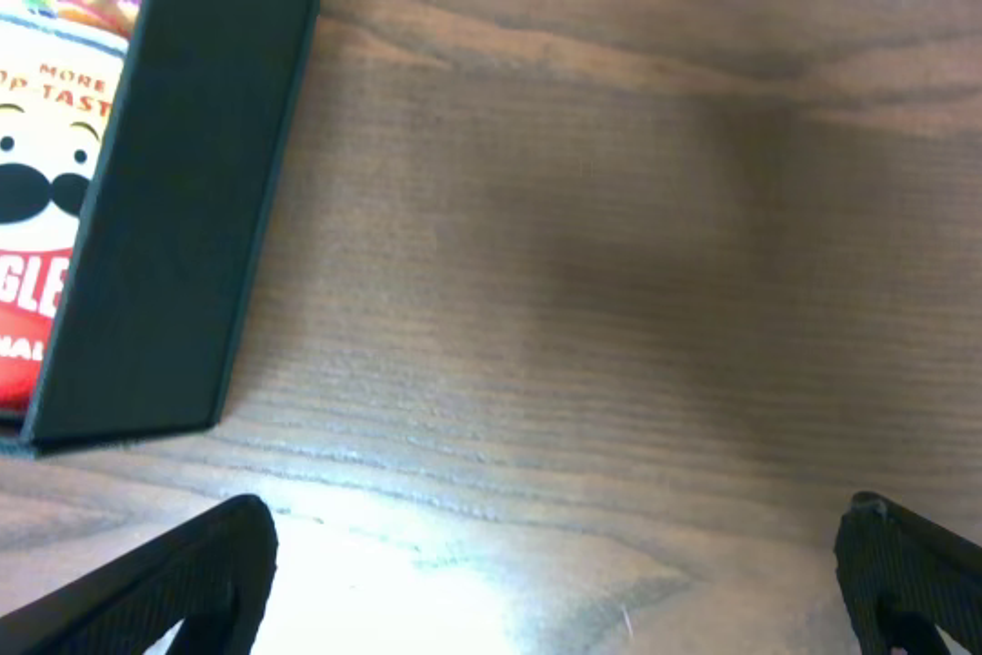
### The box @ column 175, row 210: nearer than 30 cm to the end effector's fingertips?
yes

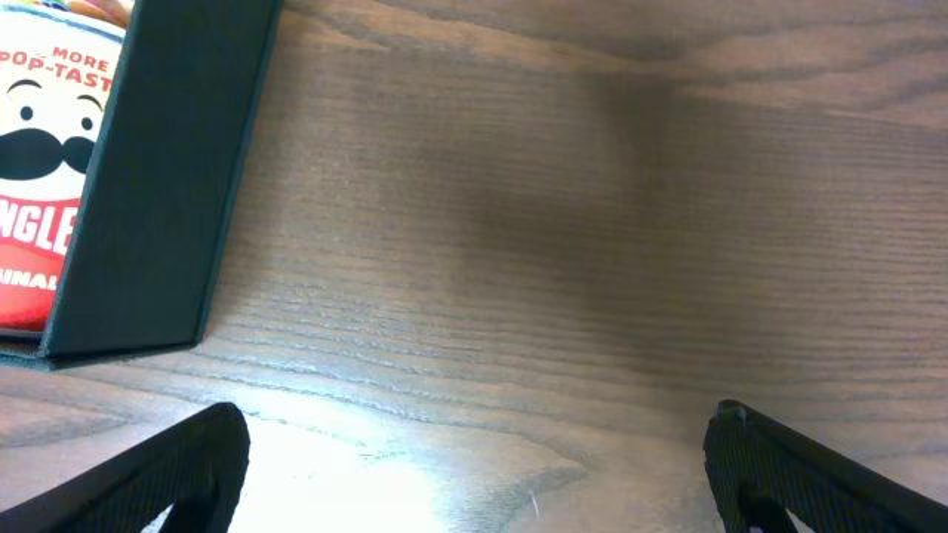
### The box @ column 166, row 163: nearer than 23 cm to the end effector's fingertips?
yes

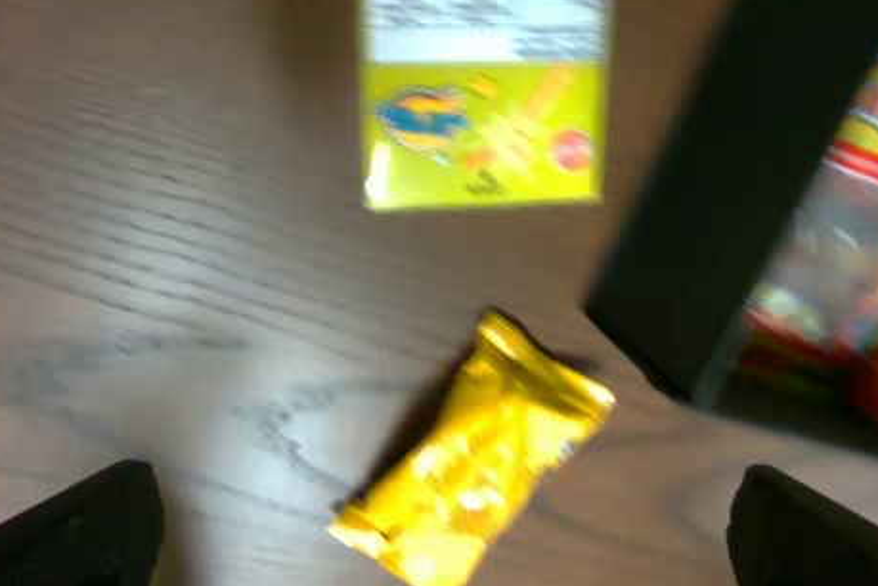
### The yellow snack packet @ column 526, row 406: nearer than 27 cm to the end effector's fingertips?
yes

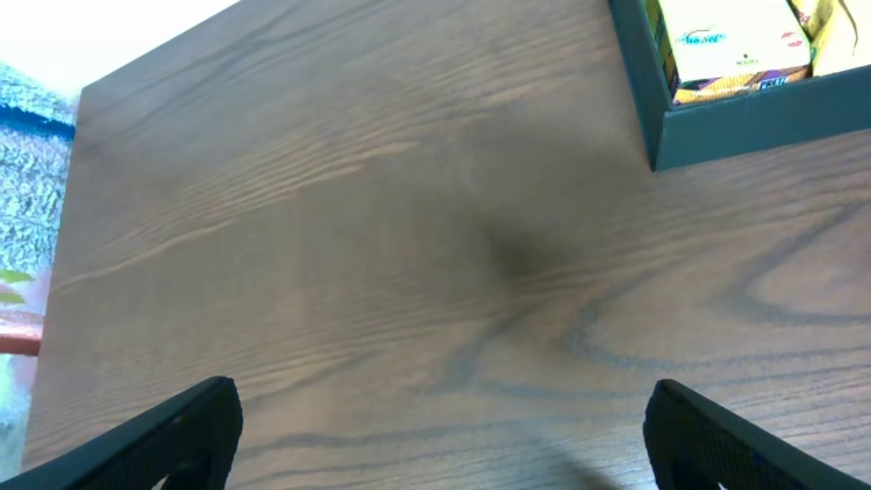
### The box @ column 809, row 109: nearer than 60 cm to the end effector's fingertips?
yes

